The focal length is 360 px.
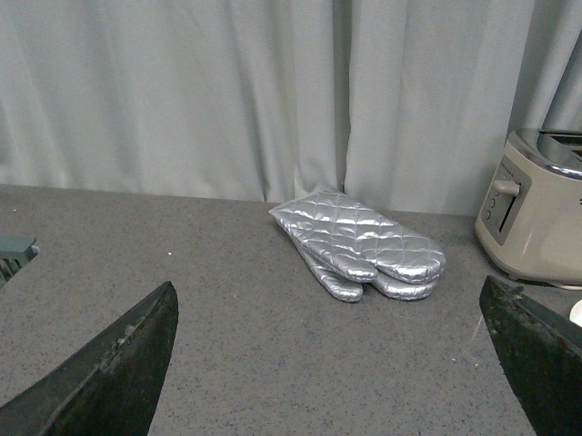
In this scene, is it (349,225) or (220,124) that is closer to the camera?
(349,225)

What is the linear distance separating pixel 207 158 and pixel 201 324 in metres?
0.335

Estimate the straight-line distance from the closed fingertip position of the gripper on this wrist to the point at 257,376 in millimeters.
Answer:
328

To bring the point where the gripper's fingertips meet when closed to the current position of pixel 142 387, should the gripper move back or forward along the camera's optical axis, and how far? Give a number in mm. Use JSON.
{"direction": "back", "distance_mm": 23}

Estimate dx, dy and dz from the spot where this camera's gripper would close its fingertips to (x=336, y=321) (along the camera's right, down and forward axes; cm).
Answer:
(4.8, 10.7, 36.2)

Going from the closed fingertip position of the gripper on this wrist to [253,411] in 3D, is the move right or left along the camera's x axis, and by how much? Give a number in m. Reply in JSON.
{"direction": "left", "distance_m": 0.048}

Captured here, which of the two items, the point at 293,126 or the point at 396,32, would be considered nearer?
the point at 396,32

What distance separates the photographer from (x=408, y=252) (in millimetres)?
512

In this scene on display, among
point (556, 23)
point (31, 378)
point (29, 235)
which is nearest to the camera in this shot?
point (31, 378)

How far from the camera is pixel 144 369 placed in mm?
79

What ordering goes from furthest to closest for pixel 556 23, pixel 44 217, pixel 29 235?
pixel 44 217, pixel 29 235, pixel 556 23

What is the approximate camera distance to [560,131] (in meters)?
0.562

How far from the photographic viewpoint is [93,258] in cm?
55.2

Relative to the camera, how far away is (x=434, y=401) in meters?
0.373

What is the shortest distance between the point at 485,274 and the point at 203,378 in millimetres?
433

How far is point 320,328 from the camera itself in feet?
1.484

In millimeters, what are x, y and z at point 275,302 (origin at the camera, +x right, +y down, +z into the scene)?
(-20, 107, 488)

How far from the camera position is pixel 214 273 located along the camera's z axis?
20.93 inches

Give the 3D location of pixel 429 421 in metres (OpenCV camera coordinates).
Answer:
(0.137, 0.195, 0.355)

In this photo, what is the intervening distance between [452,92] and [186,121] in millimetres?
442

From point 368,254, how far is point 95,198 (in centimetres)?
53.9

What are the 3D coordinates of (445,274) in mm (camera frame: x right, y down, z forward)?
(235, 78, 550)

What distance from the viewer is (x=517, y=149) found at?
493mm

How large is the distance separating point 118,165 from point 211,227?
23.6 cm

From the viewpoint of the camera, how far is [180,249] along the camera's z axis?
0.579m

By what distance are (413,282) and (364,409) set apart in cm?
18.4

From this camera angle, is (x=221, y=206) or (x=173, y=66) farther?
(x=221, y=206)
